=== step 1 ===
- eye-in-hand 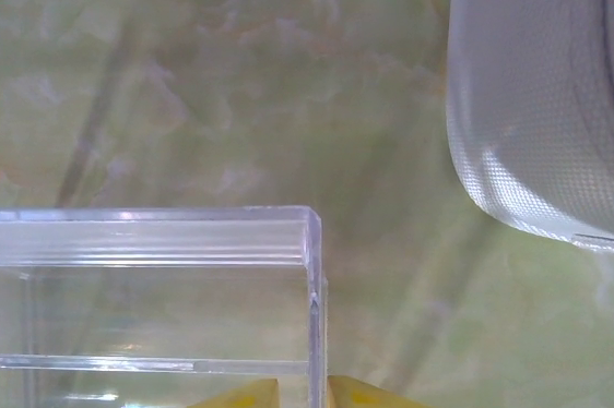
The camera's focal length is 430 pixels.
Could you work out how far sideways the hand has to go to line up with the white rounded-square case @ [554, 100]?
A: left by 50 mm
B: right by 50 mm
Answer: B
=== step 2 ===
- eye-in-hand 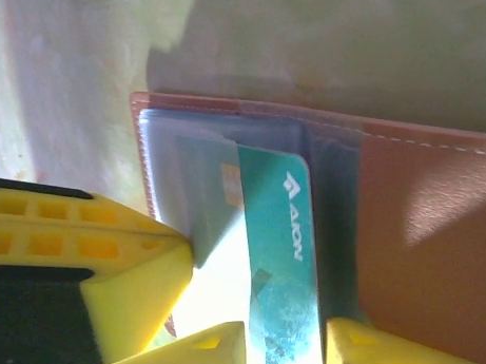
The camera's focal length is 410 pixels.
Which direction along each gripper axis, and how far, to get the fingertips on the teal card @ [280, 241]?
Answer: Left by 1 mm / up by 18 mm / forward by 13 mm
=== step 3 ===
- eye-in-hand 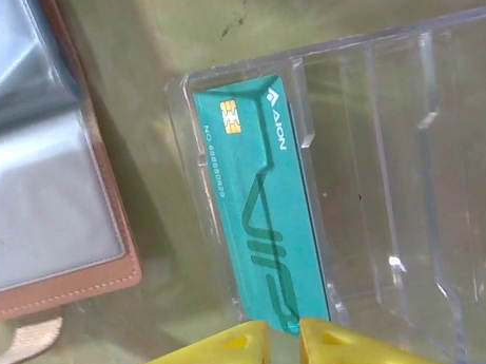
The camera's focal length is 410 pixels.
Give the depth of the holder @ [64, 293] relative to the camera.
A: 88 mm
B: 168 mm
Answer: B
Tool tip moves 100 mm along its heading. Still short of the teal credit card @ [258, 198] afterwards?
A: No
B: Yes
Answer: A
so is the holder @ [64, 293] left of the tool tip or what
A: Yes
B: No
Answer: A
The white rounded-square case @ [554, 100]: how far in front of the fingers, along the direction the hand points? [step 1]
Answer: 18 mm
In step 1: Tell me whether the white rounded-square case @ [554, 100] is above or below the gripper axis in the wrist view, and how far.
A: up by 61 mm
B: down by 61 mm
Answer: A
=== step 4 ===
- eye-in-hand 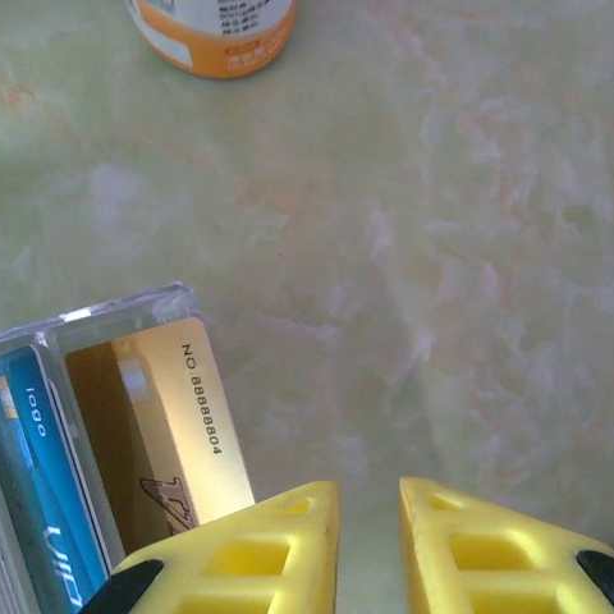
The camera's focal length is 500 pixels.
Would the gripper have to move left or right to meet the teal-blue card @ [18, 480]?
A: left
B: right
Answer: A
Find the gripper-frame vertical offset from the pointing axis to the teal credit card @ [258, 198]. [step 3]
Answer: Up by 8 mm
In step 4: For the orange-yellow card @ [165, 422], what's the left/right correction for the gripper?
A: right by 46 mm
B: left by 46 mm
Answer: B
